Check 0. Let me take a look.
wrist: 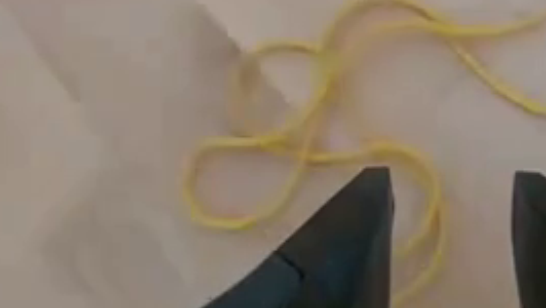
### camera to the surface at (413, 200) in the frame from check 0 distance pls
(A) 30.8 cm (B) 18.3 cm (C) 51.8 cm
B

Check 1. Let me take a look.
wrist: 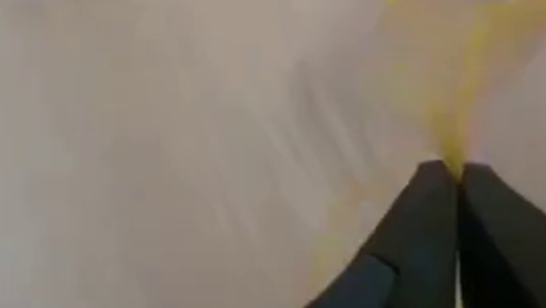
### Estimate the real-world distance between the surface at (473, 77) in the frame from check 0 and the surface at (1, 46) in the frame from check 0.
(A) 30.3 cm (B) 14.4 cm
B

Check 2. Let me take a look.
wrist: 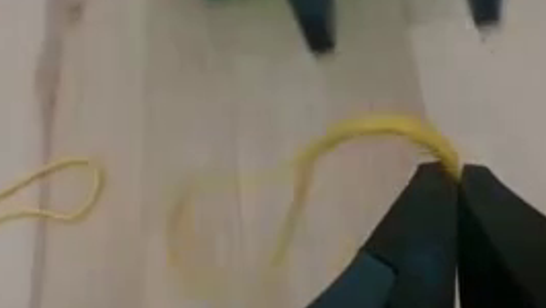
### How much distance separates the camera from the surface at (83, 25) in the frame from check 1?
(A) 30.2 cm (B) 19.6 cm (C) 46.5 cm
B

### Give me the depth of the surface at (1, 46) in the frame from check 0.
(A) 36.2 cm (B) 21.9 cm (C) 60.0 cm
B

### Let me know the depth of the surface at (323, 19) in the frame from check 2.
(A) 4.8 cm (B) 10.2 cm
B

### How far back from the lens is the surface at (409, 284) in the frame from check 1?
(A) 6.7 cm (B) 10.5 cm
A

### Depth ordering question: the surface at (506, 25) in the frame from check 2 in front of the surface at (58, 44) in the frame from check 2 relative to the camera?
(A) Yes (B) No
A

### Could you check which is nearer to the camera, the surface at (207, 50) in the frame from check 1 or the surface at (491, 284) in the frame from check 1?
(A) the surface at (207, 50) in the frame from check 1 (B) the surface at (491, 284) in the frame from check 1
B

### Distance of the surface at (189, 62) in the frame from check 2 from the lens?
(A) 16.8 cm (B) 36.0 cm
B

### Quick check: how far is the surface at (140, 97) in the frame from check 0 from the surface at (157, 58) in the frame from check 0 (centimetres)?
1.3 cm

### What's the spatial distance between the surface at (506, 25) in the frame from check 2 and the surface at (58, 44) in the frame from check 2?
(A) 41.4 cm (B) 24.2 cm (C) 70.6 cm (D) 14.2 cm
B

